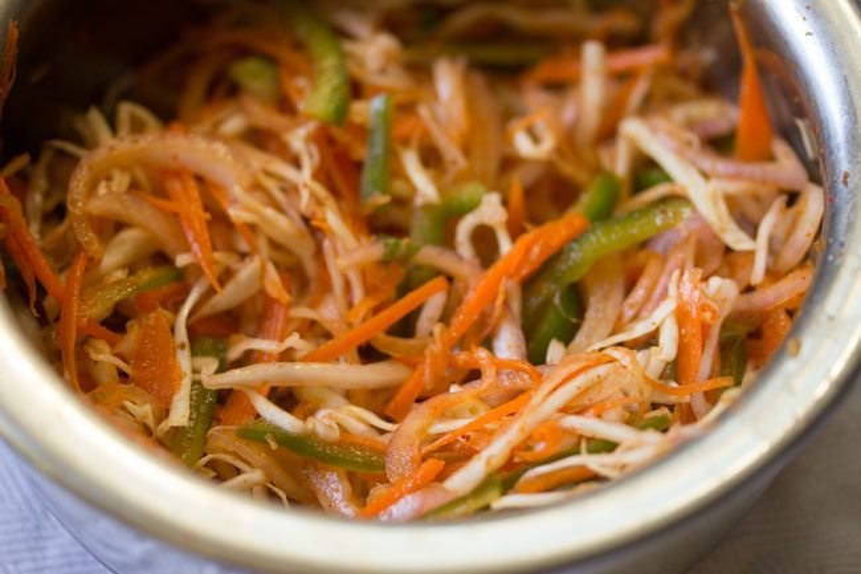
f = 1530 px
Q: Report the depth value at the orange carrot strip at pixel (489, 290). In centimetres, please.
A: Maybe 32.2 centimetres.
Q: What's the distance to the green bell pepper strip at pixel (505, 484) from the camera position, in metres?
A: 0.281 metres from the camera.
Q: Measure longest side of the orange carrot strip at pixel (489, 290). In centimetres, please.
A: close to 5.7 centimetres
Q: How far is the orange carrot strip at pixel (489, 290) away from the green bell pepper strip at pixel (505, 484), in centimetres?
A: Around 5.5 centimetres, point to point.
